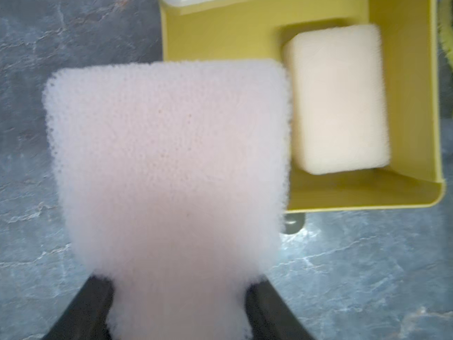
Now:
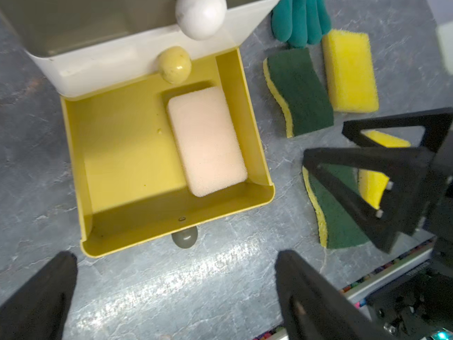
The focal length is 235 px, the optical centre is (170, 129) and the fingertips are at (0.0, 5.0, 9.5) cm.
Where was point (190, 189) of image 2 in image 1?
[300, 161]
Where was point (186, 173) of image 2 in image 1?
[301, 140]
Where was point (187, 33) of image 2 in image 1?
out of view
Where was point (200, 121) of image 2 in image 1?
[336, 71]
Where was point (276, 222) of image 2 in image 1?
[407, 230]
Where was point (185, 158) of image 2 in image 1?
[304, 120]
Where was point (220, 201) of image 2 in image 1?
[334, 186]
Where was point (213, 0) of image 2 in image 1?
out of view
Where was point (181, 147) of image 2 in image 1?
[301, 104]
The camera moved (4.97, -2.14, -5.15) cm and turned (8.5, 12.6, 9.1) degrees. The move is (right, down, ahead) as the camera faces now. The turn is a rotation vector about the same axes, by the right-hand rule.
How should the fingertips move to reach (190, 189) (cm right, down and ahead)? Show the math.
Match in image 1: (300, 161)
Lens distortion: small
With the camera's turn undone = (300, 161) rotated by (-8.5, -12.6, -9.1) degrees = (247, 177)
Parallax in x = 247 − 190 = 57 px
Pixels from centre = 247 − 170 = 77 px
Depth = (focal length × move right − pixels from centre × move ahead) / parallax = (235 × 4.97 − 77 × (-5.15)) / 57 = (1167.95 − (-396.55)) / 57 = 1564.5 / 57 = 27.4 cm
Right of the camera ≈ 2.3 cm
Down from the camera ≈ 6.5 cm
Offset = (right, down, depth) − fingertips = (2.3, 6.5, 27.4) − (0.0, 5.0, 9.5) = (2.3, 1.5, 17.9) cm
Between the fingers? no
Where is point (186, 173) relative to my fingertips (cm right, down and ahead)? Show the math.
Match in image 1: (301, 140)
Lens distortion: small
With the camera's turn undone = (301, 140) rotated by (-8.5, -12.6, -9.1) degrees = (244, 157)
Parallax in x = 244 − 186 = 58 px
Pixels from centre = 244 − 170 = 74 px
Depth = (focal length × move right − pixels from centre × move ahead) / parallax = (235 × 4.97 − 74 × (-5.15)) / 58 = (1167.95 − (-381.1)) / 58 = 1549.05 / 58 = 26.7 cm
Right of the camera ≈ 1.9 cm
Down from the camera ≈ 4.6 cm
Offset = (right, down, depth) − fingertips = (1.9, 4.6, 26.7) − (0.0, 5.0, 9.5) = (1.9, -0.4, 17.2) cm
Between the fingers? no
